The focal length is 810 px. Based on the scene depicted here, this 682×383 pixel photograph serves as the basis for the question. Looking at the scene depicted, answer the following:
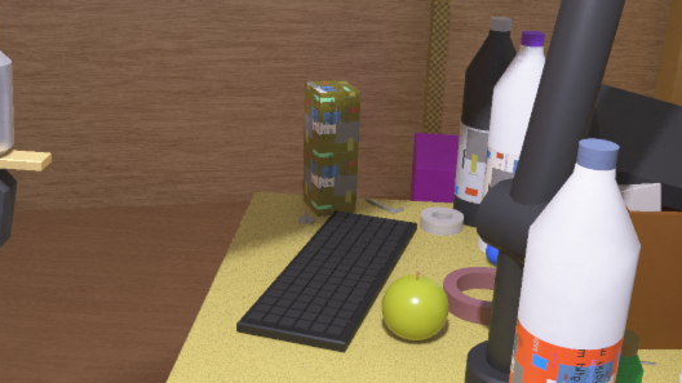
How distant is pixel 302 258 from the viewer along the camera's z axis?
1.08 meters

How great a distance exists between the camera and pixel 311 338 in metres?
0.91

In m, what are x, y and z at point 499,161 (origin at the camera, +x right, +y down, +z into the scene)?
(0.215, -0.040, 1.096)

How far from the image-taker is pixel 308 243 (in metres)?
1.13

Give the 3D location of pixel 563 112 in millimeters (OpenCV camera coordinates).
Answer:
(200, -71, 720)

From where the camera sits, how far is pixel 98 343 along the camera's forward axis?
2.51m

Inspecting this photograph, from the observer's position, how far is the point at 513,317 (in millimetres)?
785

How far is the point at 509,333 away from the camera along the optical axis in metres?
0.79

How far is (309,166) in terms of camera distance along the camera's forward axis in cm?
126.6

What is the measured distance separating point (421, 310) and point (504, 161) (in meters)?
0.29

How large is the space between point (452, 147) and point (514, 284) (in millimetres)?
2039

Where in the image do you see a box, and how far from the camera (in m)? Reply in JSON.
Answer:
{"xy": [673, 152], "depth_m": 1.080}

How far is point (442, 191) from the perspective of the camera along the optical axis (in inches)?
102.57
